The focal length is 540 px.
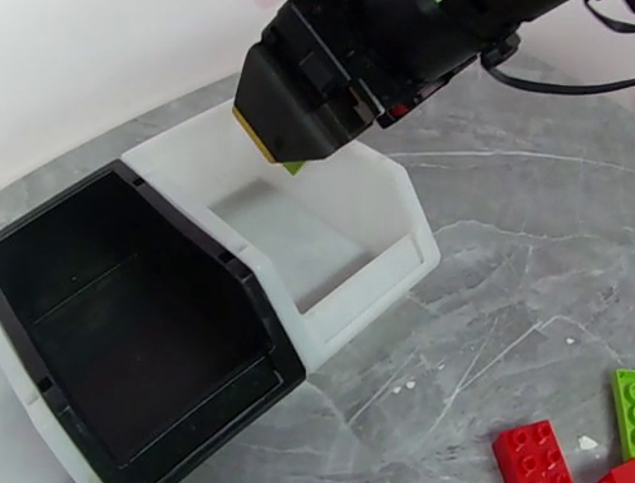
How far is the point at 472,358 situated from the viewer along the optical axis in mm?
321

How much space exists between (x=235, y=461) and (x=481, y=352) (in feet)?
0.547

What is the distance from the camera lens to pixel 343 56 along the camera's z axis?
0.646ft

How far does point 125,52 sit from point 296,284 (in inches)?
12.39

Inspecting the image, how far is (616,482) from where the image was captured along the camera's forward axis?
229 mm

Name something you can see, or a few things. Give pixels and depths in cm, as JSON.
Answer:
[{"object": "red block", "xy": [532, 465], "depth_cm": 24.9}]

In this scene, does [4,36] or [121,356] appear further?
[4,36]

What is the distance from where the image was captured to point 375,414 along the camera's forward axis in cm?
29.5

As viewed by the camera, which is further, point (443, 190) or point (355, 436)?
point (443, 190)

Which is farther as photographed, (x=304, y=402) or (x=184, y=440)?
(x=304, y=402)

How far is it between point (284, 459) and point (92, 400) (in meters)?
0.123

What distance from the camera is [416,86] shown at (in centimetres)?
21.3

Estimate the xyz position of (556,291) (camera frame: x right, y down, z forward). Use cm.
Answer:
(17.4, 3.3, 35.9)

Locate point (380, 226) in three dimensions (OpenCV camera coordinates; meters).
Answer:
(0.042, -0.010, 0.355)

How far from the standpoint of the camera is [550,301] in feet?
1.160

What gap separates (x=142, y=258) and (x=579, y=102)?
1.661 ft

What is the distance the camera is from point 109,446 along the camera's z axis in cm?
27.0

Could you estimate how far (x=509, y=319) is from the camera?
1.122 ft
